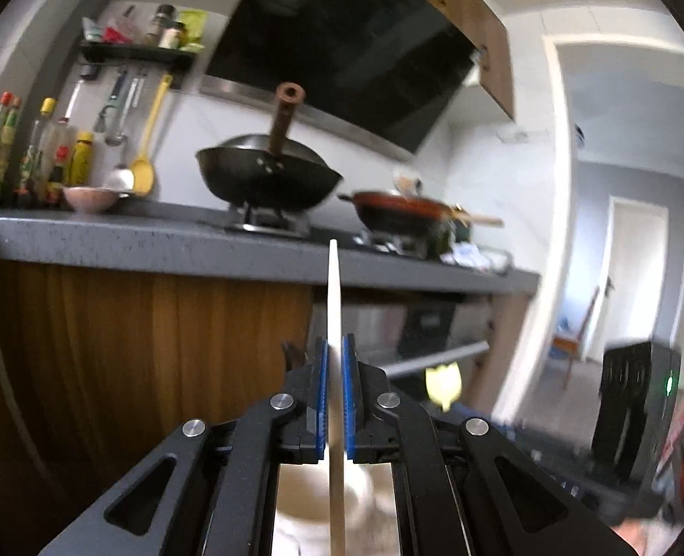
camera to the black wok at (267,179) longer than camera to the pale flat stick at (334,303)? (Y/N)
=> Y
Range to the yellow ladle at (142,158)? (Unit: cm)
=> approx. 61.7 cm
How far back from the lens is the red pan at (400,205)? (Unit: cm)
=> approx. 75.9 cm
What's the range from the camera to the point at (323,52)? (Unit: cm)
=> approx. 68.9 cm
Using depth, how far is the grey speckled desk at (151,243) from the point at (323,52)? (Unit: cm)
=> approx. 82.1 cm
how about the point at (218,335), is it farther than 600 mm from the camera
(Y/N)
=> N
